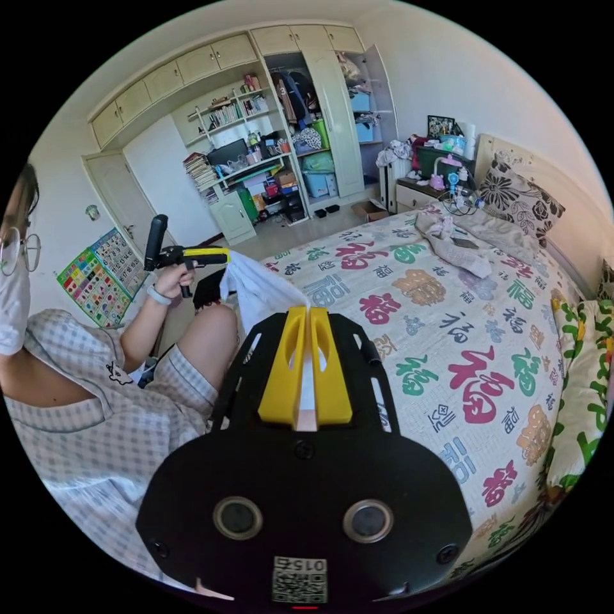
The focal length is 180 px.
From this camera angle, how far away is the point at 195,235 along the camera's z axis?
2.556 meters

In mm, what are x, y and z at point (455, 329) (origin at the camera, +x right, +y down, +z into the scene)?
(481, 57, 471)

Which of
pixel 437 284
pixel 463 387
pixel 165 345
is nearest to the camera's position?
pixel 463 387

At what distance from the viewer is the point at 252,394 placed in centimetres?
6.5

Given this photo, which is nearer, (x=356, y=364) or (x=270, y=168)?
(x=356, y=364)

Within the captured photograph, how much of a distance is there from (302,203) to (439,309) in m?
2.272

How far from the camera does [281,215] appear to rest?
2606mm

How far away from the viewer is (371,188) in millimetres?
2254

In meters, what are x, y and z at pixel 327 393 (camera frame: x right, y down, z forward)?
(0.007, 0.032, 0.066)

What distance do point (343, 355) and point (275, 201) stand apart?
9.668 feet

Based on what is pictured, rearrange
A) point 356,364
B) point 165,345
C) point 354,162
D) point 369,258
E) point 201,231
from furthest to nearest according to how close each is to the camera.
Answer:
point 201,231
point 354,162
point 165,345
point 369,258
point 356,364

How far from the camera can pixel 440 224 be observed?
0.759 metres

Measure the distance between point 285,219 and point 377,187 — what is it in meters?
1.514

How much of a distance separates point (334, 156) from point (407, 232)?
180.0cm

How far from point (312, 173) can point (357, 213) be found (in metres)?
0.884

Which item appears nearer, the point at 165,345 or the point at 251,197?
the point at 165,345

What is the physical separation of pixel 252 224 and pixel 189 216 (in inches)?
46.02

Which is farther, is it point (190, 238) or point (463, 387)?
point (190, 238)

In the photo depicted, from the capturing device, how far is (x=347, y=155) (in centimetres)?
180.6

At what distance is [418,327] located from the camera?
0.513 m

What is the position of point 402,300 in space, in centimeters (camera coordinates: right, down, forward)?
(33.7, -3.8, 59.4)

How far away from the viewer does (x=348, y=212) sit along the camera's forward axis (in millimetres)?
2226

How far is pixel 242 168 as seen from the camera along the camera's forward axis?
5.512ft
